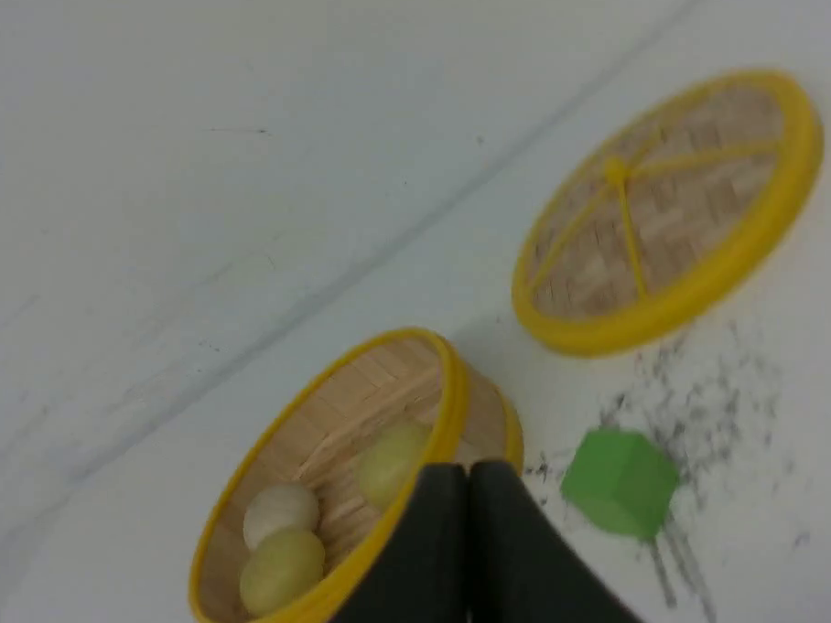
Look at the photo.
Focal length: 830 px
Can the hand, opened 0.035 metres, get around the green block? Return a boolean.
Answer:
false
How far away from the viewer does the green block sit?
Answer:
approx. 0.365 metres
